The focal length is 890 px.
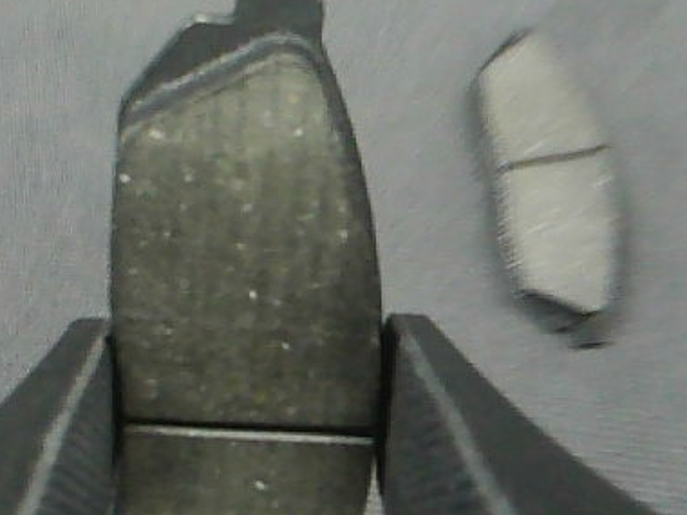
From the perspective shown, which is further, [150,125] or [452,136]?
[452,136]

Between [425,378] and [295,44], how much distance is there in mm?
41

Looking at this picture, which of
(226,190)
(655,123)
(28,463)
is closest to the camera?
(28,463)

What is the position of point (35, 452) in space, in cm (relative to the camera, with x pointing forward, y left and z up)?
(8.3, 2.9, -1.8)

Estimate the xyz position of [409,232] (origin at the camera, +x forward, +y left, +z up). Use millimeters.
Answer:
(322, -23, 9)

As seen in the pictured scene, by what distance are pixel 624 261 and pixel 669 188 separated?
3.1 cm

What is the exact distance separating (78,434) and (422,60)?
275 millimetres

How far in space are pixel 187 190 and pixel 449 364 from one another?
0.04 meters

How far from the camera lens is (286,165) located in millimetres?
103

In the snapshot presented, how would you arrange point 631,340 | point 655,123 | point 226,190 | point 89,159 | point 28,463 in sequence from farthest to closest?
1. point 89,159
2. point 655,123
3. point 631,340
4. point 226,190
5. point 28,463

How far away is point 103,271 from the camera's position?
13.02 inches

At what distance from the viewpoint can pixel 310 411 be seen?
0.11 metres

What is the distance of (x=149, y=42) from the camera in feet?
1.19

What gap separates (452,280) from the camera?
314 millimetres

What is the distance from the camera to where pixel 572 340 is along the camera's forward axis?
30.3 cm

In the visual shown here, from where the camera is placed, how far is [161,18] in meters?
0.37

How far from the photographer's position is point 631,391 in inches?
11.65

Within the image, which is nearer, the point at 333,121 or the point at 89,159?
the point at 333,121

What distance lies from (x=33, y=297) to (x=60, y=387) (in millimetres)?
251

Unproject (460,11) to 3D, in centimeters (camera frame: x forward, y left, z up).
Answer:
(35.0, -4.6, 9.7)

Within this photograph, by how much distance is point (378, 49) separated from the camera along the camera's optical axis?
13.73 inches

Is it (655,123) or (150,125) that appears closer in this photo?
(150,125)

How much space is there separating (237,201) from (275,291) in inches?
0.48
